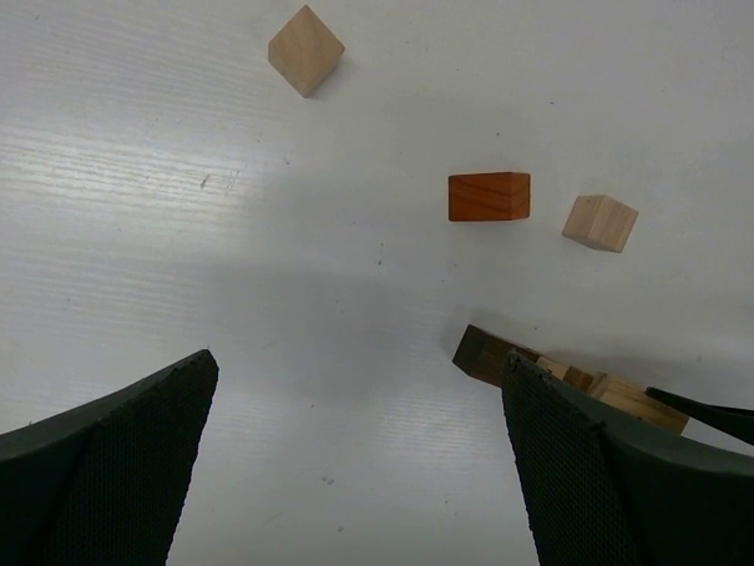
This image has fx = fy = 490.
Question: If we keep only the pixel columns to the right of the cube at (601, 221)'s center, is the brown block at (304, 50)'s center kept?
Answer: no

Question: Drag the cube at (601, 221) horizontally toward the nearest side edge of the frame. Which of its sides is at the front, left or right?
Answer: right

